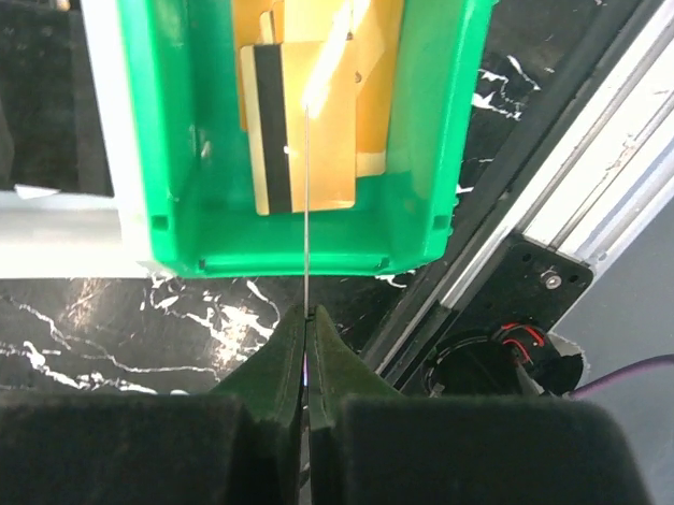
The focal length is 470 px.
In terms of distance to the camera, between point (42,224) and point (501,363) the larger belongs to point (501,363).
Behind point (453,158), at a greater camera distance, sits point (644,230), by 4.1 inches.
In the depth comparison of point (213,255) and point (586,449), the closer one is point (586,449).
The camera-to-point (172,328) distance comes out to 11.8 inches.
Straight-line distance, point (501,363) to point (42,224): 10.8 inches.
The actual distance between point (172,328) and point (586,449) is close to 11.7 inches.
